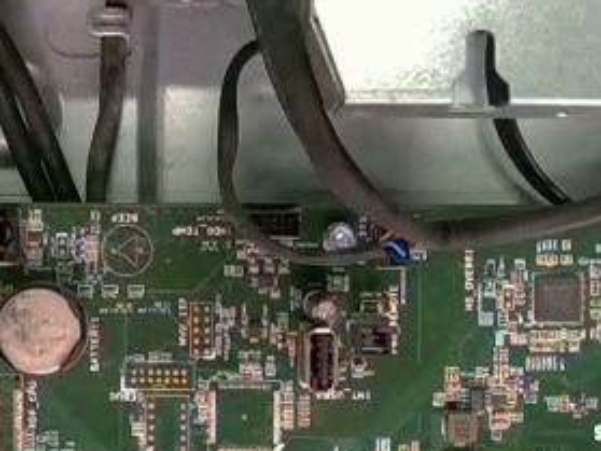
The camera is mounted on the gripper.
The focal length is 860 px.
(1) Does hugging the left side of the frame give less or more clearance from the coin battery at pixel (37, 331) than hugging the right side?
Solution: less
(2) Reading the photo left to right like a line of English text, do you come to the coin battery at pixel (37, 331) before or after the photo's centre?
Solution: before
